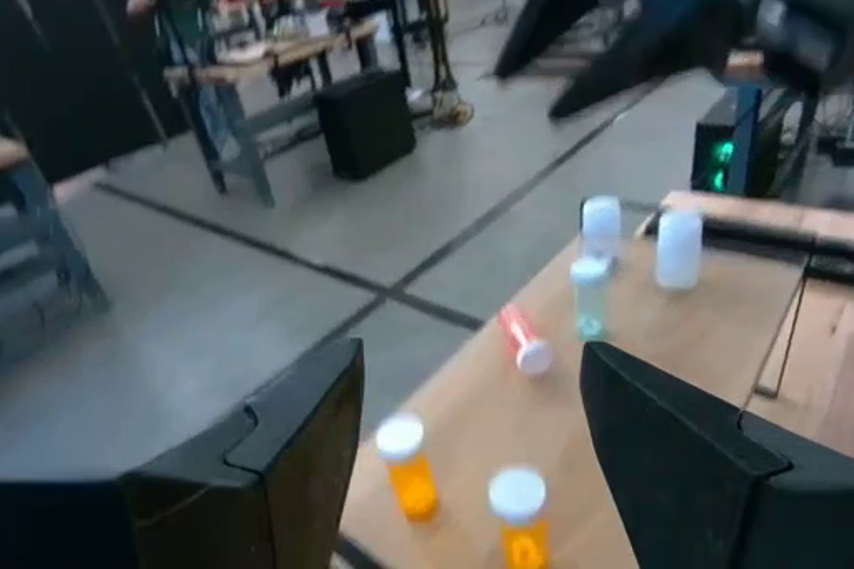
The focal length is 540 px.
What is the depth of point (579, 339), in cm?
41.9
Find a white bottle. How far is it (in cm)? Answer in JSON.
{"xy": [681, 229], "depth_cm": 42.8}
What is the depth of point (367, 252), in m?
2.67
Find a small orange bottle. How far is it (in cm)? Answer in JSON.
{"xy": [399, 436], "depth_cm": 28.7}
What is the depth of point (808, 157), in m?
2.35
